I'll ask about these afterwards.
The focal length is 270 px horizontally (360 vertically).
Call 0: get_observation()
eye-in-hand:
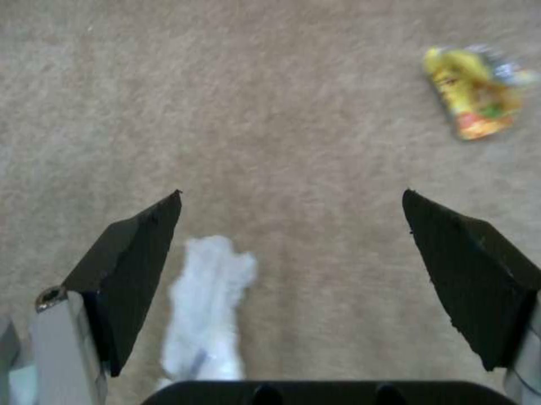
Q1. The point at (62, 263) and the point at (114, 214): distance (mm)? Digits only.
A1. 69

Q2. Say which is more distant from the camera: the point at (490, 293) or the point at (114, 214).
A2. point at (114, 214)

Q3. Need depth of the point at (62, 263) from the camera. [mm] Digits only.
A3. 317

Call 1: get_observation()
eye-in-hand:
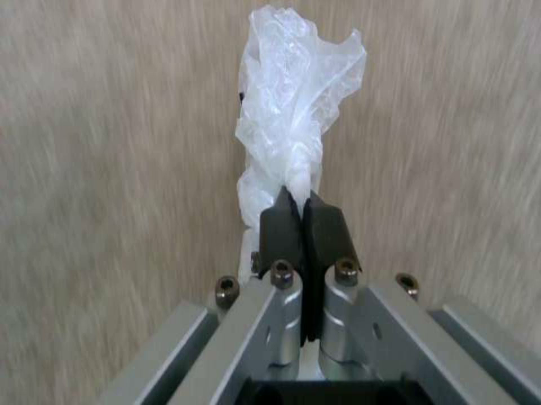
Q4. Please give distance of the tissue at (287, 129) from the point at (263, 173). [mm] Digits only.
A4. 21

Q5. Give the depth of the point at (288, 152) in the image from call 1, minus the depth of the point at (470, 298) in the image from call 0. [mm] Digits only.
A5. 47

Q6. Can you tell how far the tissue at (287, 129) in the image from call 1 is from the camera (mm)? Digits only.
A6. 137

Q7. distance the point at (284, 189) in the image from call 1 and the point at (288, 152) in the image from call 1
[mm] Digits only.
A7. 14

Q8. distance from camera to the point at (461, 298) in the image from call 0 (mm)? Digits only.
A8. 92

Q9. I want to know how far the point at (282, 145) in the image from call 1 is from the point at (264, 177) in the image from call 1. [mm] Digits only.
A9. 16

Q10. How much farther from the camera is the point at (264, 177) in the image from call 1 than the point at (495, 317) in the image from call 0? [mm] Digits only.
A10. 63

